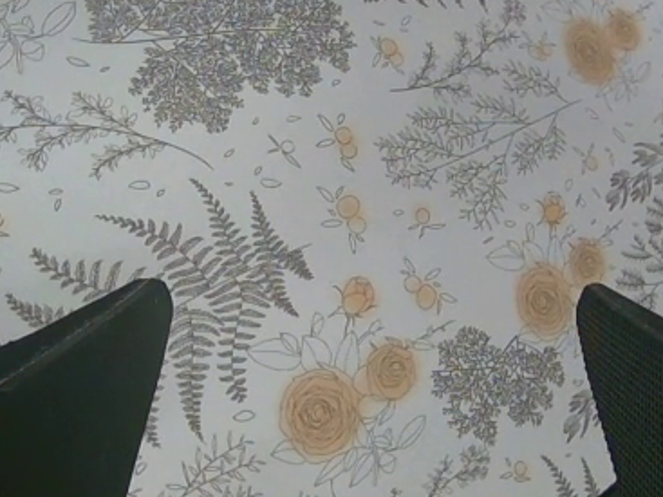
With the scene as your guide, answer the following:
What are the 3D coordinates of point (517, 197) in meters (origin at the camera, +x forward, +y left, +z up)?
(0.396, -0.106, 0.029)

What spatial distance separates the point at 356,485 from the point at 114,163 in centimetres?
17.8

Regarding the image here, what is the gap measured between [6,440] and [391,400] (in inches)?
10.42

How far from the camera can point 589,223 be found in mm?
416

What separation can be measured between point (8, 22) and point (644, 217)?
1.210 ft

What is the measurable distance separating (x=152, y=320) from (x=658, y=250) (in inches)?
15.01

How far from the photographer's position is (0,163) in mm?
287

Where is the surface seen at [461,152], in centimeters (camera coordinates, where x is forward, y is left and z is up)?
(38.4, -7.2, 5.3)

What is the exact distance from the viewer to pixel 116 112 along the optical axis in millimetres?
310

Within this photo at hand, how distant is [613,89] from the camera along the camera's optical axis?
1.461 feet

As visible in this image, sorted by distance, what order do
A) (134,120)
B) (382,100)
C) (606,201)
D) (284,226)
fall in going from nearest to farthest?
(134,120)
(284,226)
(382,100)
(606,201)

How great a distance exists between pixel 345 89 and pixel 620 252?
199 millimetres

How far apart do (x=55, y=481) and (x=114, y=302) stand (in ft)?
0.114

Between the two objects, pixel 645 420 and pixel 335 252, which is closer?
pixel 645 420

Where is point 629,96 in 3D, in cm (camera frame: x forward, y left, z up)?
(45.1, -19.7, 10.0)

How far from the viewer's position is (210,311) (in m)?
0.312

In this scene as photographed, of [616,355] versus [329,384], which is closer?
[616,355]

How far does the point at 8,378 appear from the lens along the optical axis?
0.095 meters

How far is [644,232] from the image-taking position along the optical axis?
434 millimetres

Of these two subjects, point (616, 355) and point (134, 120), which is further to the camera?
point (134, 120)

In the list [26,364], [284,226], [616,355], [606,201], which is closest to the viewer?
[26,364]

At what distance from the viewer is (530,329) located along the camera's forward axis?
383 millimetres

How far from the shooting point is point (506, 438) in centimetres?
36.5
